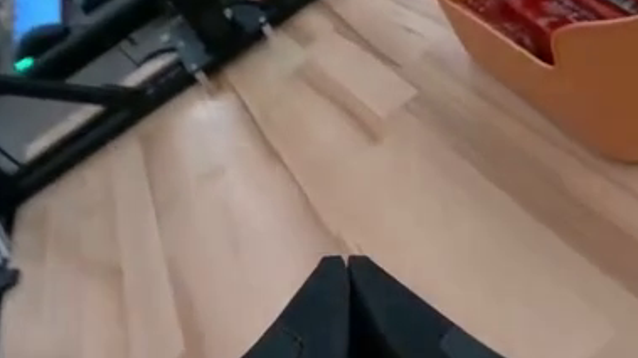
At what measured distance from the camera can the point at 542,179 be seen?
1.180 feet

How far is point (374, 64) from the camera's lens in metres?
0.553

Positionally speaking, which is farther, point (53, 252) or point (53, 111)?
point (53, 111)

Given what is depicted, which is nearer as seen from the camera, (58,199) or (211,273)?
(211,273)

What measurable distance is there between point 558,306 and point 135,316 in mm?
324

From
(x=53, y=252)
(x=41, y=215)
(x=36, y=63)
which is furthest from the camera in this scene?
(x=36, y=63)

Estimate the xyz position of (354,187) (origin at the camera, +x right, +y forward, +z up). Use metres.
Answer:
(0.028, 0.438, -0.007)

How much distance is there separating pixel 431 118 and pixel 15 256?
19.69 inches

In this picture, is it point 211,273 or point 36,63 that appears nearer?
point 211,273

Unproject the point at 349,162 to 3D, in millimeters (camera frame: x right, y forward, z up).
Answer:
(25, 463, 14)

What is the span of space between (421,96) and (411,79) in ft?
0.099

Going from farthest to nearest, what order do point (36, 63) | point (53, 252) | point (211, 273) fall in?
point (36, 63) → point (53, 252) → point (211, 273)

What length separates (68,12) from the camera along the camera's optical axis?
1.027 metres

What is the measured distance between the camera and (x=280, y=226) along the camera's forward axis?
17.55 inches

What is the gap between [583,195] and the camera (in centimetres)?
33.7

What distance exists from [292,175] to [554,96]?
9.08 inches

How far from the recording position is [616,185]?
1.088 ft

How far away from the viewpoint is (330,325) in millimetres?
74

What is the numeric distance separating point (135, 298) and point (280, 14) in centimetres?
43.0

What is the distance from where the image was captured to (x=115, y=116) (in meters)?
0.721

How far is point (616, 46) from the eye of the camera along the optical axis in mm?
259

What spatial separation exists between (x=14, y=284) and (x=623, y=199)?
1.900 feet

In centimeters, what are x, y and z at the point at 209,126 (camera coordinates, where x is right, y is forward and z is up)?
(-12.6, 62.4, 6.0)
